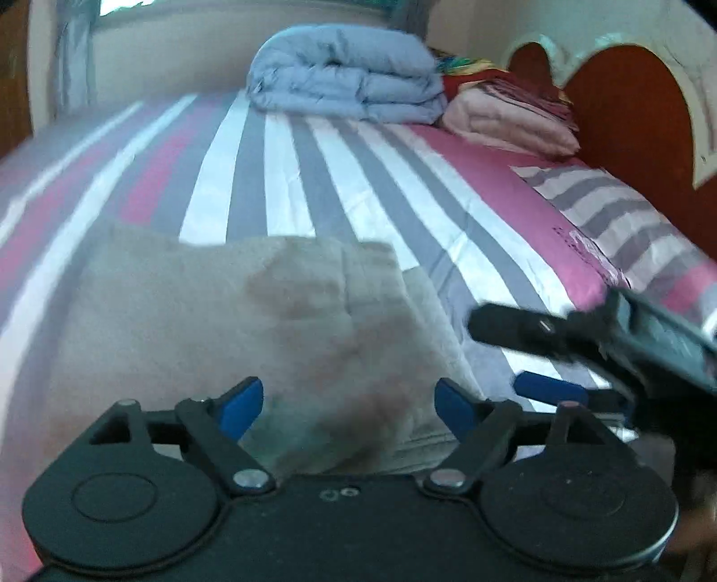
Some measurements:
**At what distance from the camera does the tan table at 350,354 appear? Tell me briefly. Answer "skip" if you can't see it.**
skip

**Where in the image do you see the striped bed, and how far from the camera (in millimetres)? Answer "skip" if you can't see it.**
403,188, 495 mm

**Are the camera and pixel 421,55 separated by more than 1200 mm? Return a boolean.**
False

